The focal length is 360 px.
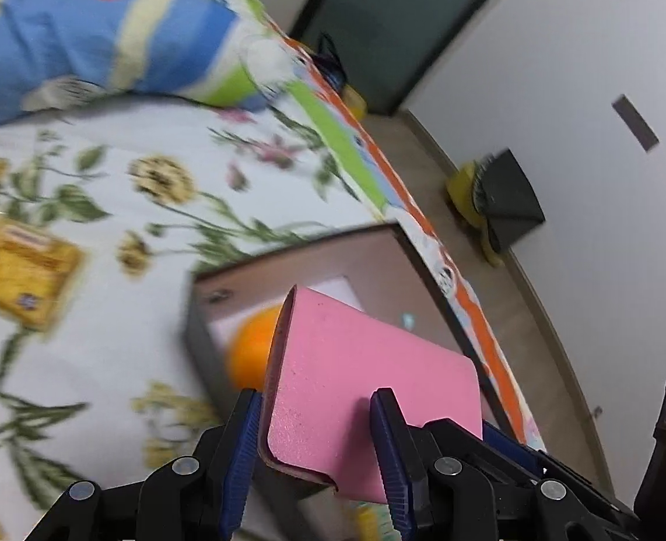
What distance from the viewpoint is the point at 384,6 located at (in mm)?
1187

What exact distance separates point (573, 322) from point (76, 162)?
1943 mm

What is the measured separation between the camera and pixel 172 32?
336mm

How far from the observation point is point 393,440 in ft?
0.285

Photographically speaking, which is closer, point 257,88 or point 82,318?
point 82,318

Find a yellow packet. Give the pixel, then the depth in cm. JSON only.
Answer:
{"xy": [21, 272], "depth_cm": 23.6}

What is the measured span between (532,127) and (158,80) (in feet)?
5.362

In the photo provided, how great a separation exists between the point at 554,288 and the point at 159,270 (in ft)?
5.813

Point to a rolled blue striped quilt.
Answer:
(77,18)

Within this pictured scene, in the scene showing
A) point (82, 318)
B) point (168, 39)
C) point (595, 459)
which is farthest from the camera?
point (595, 459)

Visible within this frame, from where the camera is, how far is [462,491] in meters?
0.063

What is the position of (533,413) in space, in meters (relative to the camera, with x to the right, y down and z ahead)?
(0.880, 0.595, 1.294)

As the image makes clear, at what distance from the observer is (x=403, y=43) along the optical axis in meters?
1.445

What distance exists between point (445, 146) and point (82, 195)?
1.860 metres

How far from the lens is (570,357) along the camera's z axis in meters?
1.532

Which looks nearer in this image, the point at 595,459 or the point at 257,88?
the point at 257,88

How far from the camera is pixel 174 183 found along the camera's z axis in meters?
0.380

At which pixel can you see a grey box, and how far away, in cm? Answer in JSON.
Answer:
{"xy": [205, 339], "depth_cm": 24.2}

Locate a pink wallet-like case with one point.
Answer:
[368,386]

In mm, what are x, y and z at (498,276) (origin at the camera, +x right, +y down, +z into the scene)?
(805, 14, 1620)

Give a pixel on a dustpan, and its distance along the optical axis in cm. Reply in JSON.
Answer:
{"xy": [502, 199], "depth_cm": 144.6}

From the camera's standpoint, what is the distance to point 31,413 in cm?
20.0
